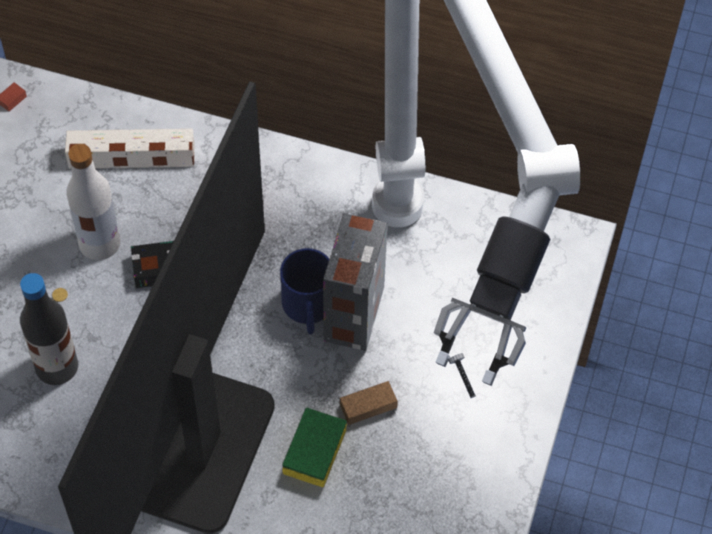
the coin at pixel (59, 294) camera depth	2.50 m
estimated depth of the block at pixel (12, 96)	2.65 m
the box at pixel (368, 403) camera depth	2.40 m
the mug at pixel (303, 286) depth from viewpoint	2.51 m
estimated depth of the spot at (393, 73)	2.32 m
